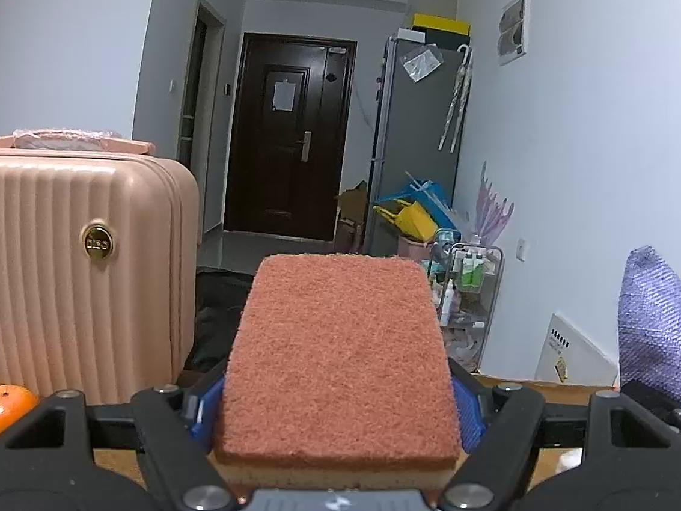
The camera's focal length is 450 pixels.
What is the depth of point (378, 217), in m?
2.896
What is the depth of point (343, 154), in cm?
463.8
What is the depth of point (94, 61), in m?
2.241
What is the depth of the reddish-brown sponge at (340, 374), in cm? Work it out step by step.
True span ≈ 6.5 cm
Edge pixels: (225, 374), (450, 374)
Span in pixels = 450 − 225 = 225 px
Distance = focal length × true span / span in pixels = 450 × 6.5 / 225 = 13.0 cm
